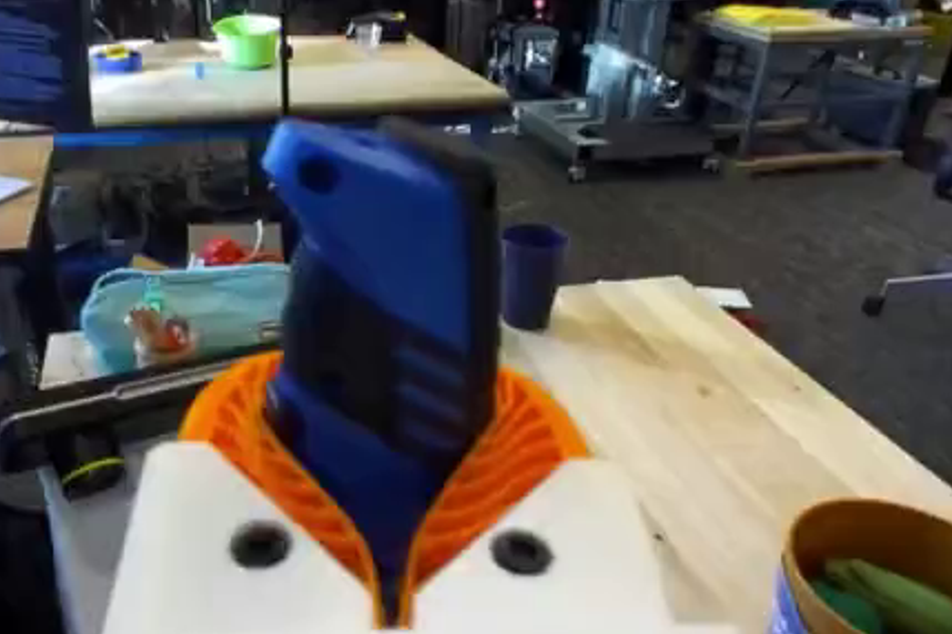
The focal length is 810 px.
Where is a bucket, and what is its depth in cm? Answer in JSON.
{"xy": [249, 34], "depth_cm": 254.2}
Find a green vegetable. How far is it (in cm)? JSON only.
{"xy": [919, 612], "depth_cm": 48.4}
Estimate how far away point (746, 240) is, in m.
3.54
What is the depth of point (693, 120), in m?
4.69
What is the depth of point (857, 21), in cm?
455.8
